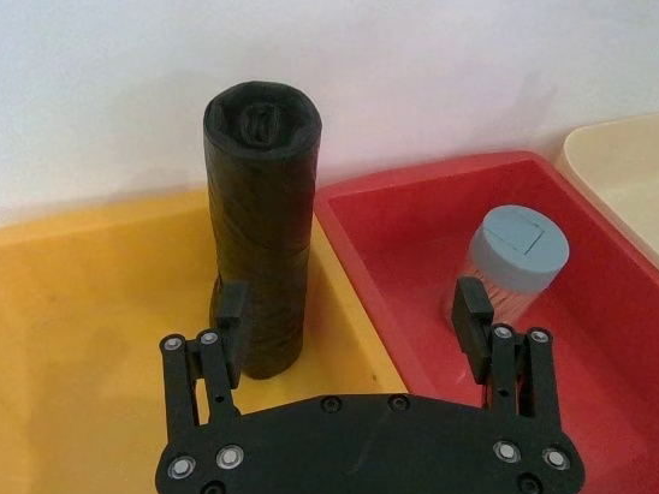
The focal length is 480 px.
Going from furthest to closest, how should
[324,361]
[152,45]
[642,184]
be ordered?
[642,184] > [324,361] > [152,45]

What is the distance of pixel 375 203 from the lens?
31.6 centimetres

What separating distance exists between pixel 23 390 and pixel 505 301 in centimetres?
26.9

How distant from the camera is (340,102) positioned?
0.869ft

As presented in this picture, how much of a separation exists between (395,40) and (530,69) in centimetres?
11.5

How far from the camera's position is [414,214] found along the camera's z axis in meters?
0.342

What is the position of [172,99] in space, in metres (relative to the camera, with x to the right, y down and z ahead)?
(-0.074, -0.069, 0.223)

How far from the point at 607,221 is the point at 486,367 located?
22.2 cm

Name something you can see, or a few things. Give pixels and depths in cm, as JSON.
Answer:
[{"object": "garbage bag", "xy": [261, 233], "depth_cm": 18.9}]

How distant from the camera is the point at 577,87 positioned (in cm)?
34.5

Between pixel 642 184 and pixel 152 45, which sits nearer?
pixel 152 45

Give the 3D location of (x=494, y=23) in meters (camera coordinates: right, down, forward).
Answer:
(0.096, -0.130, 0.273)

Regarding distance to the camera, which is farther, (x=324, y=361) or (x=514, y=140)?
(x=514, y=140)

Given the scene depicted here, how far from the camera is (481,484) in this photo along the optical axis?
0.097 meters

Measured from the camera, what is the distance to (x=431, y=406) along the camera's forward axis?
11.6cm

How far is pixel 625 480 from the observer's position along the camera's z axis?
0.269m

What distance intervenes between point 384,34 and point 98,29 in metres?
0.136

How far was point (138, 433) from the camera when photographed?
9.77 inches
